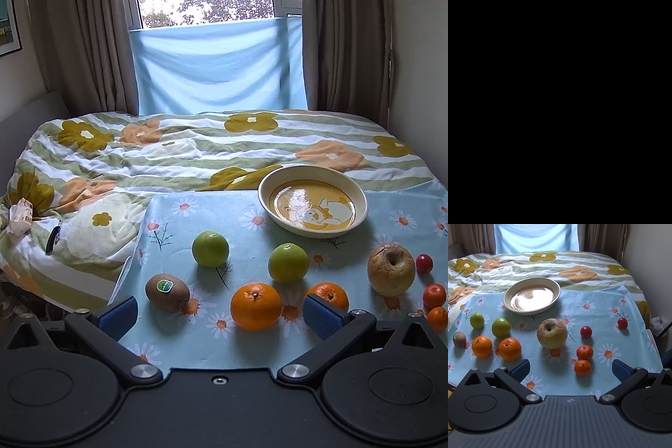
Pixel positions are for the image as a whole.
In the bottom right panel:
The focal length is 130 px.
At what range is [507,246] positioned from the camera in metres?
1.330

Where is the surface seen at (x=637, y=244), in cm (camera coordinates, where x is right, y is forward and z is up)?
(73.8, 83.5, 88.8)

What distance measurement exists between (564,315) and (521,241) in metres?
1.562

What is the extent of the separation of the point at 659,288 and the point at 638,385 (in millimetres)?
1025

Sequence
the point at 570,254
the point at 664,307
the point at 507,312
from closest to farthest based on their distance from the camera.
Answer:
the point at 507,312 → the point at 664,307 → the point at 570,254

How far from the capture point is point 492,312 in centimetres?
40.9

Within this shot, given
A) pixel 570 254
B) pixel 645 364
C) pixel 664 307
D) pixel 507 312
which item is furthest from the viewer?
pixel 570 254

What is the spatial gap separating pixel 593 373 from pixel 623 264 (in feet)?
4.825

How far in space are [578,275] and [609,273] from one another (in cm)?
27.5

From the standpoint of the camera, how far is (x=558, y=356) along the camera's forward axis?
0.313 meters

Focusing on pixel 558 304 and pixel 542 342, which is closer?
pixel 542 342

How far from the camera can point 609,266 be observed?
3.230 ft

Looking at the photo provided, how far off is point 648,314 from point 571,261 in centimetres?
80.0

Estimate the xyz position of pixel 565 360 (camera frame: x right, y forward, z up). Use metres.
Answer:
(0.012, 0.306, -0.059)

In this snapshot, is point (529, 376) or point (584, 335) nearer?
point (529, 376)

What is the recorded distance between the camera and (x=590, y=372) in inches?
11.21

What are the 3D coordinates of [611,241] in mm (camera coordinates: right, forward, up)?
(587, 1132, 1120)

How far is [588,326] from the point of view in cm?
33.2

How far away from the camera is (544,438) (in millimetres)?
35

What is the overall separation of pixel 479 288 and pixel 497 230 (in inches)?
40.37

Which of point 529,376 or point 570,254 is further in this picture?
point 570,254

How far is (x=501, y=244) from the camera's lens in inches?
50.75

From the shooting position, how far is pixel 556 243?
1.343 meters
